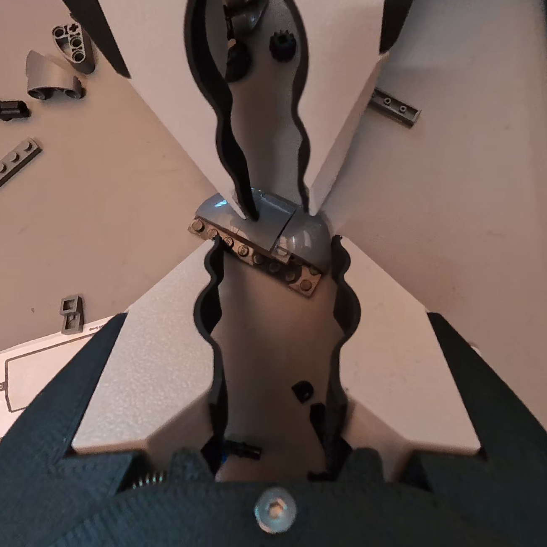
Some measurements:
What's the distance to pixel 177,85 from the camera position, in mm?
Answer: 96
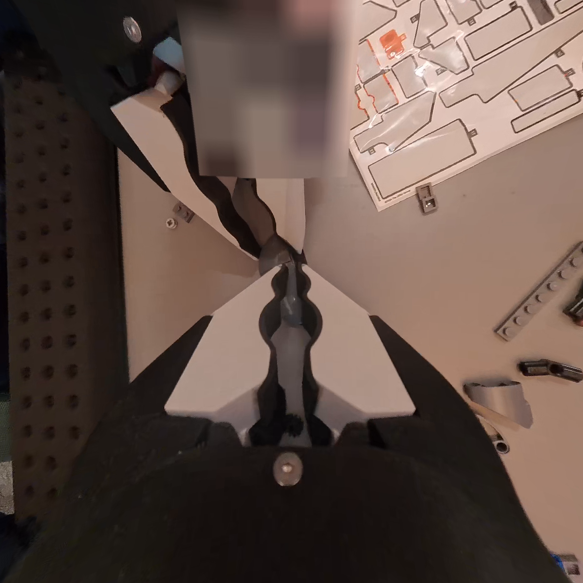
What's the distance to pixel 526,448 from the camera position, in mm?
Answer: 137
